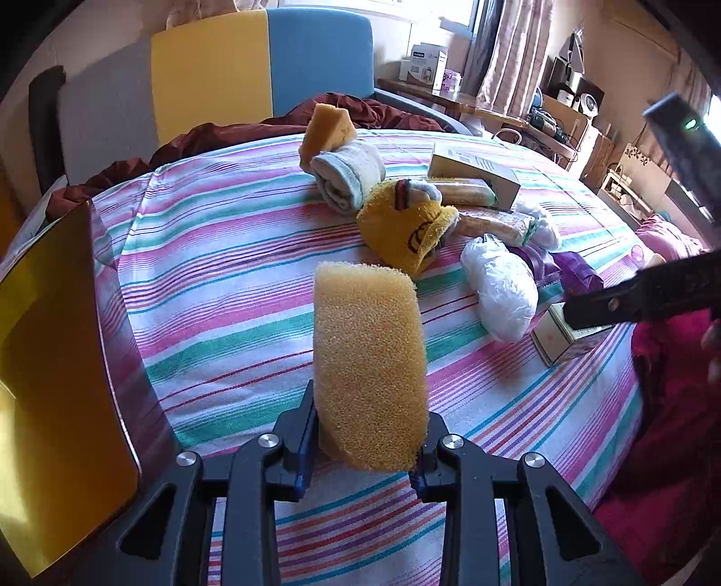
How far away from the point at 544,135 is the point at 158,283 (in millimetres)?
1903

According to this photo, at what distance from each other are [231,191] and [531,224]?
0.281m

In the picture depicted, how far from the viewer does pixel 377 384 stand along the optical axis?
8.0 centimetres

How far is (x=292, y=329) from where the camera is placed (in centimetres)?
15.4

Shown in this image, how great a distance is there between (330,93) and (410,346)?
648 mm

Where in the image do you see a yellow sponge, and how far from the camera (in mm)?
(370, 361), 82 mm

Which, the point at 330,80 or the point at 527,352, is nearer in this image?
the point at 527,352

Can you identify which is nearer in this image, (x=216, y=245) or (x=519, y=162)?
(x=216, y=245)

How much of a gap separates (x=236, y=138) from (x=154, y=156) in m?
0.148

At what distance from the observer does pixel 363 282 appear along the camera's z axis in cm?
8.9

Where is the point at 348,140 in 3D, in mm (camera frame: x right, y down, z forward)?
(-10, -166, 226)

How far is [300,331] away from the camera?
15.4 centimetres

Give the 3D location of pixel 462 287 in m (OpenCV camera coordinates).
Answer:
(0.075, -0.020, 0.189)

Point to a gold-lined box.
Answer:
[59, 383]

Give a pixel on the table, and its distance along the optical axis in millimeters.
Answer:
[225, 271], 175 millimeters

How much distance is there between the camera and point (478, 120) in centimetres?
83.9

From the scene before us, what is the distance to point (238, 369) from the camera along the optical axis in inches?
5.31

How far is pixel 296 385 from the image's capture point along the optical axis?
0.134 metres

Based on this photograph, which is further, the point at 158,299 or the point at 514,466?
the point at 158,299

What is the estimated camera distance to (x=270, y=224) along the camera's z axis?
210 millimetres
